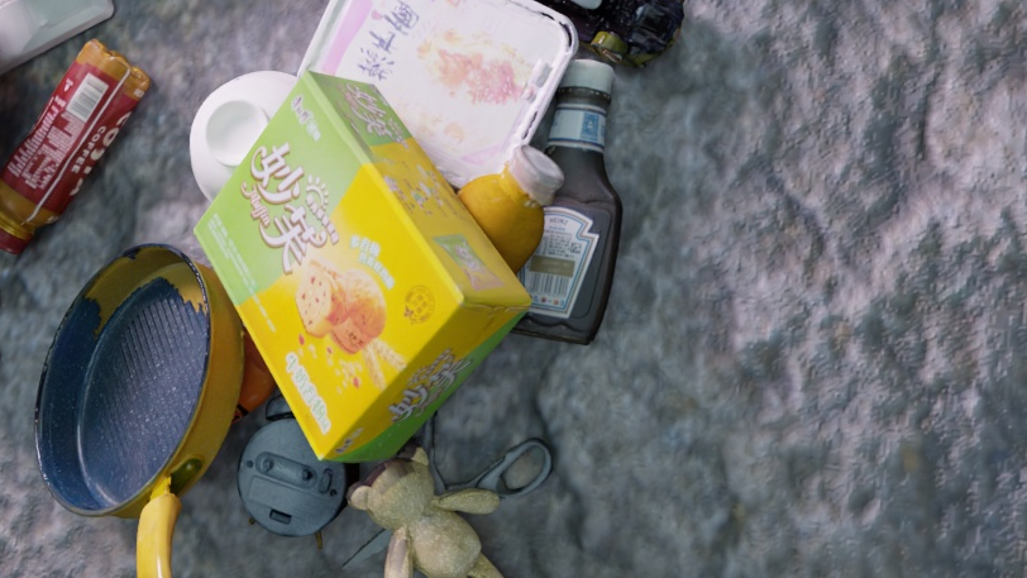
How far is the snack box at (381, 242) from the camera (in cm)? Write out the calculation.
Endpoints: (254, 140), (443, 403)
Physical size ≈ 21.2 cm
Size in pixels = √((443 - 254)² + (403 - 140)²) = 324 px
Focal length ≈ 1160 px
Distance = focal length × physical size / size in pixels = 1160 × 21.2 / 324 = 75.9 cm
